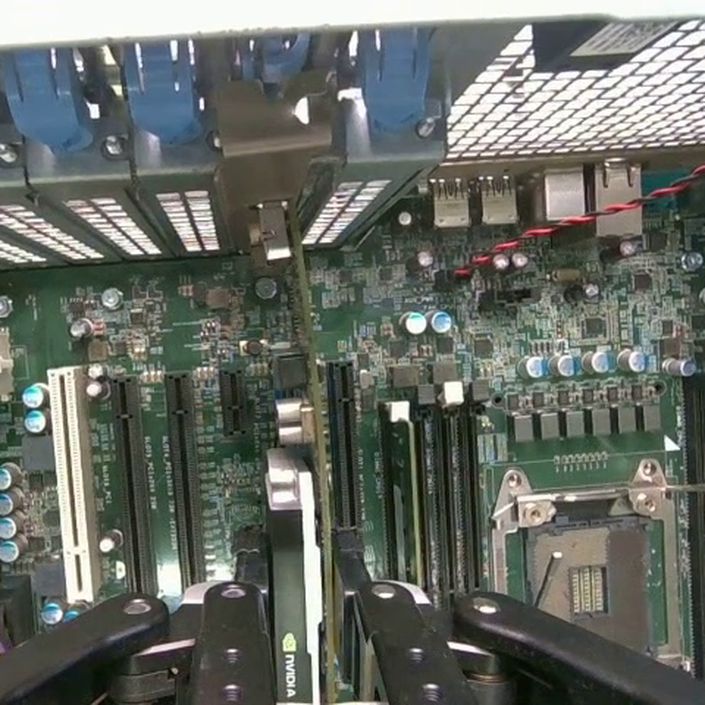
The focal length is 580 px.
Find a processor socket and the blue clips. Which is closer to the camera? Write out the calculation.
Processor socket: at (585, 566), depth ~ 23.0 cm
Blue clips: at (35, 90), depth ~ 9.6 cm
Depths: 9.6 < 23.0
Closer: blue clips
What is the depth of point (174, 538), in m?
0.224
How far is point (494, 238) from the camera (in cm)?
22.1
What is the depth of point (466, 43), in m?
0.106
